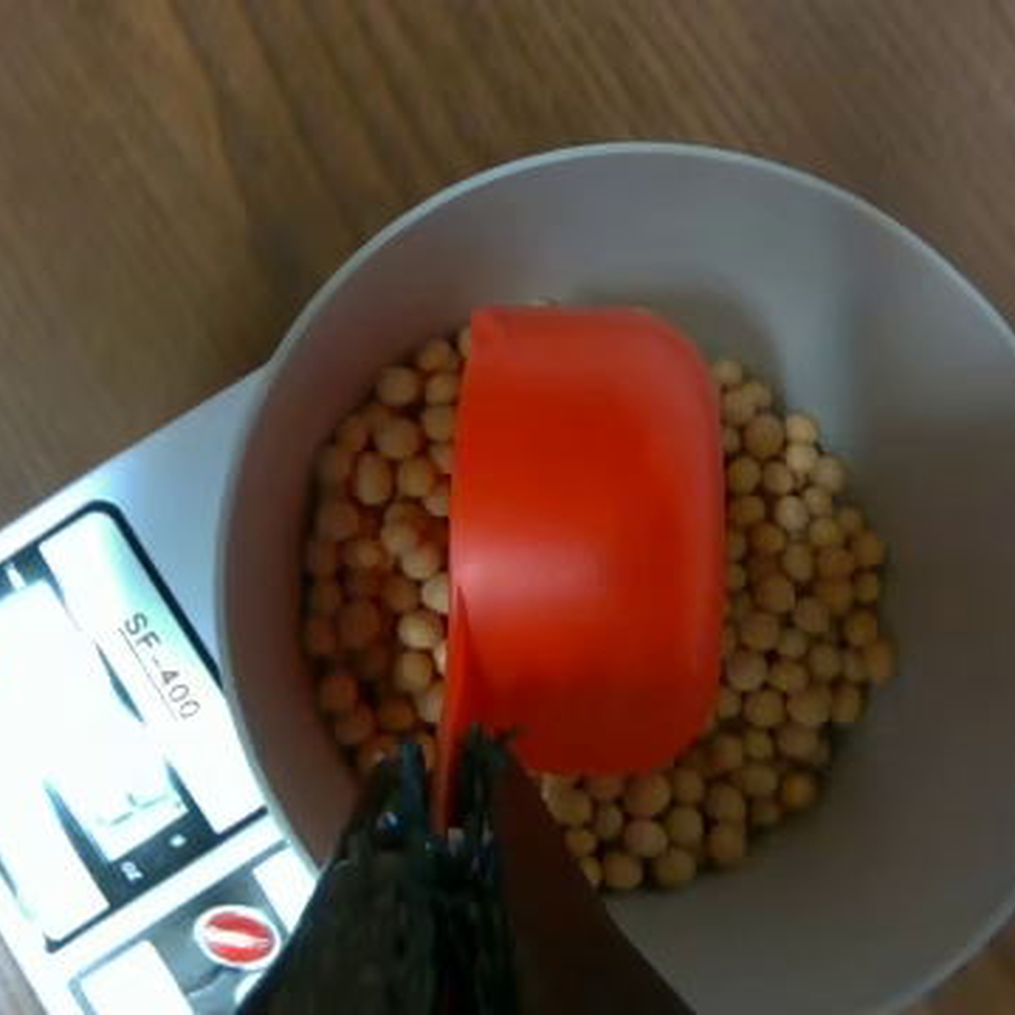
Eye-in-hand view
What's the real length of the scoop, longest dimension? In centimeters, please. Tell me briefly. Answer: Roughly 6cm.
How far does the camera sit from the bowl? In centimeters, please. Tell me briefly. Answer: It's roughly 14cm from the lens.
